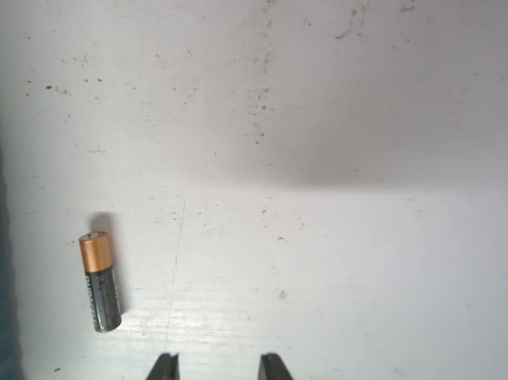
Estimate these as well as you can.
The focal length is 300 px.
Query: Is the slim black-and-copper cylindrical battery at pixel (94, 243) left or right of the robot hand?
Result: left
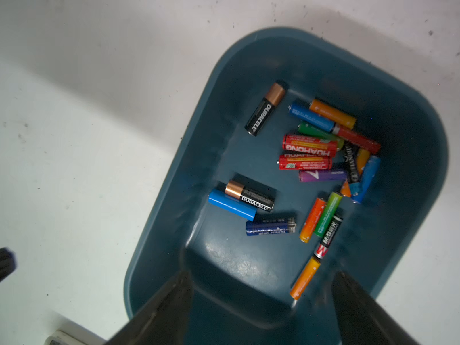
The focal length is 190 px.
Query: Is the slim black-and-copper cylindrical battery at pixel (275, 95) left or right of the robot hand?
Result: right
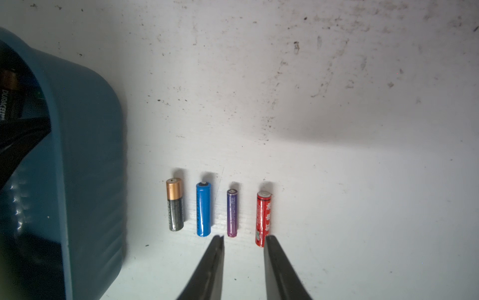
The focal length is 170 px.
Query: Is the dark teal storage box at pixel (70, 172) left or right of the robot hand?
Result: left
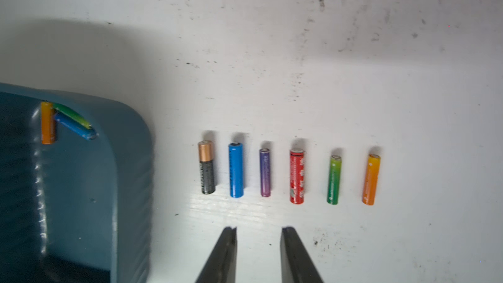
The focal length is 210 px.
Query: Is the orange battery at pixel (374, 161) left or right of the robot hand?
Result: right
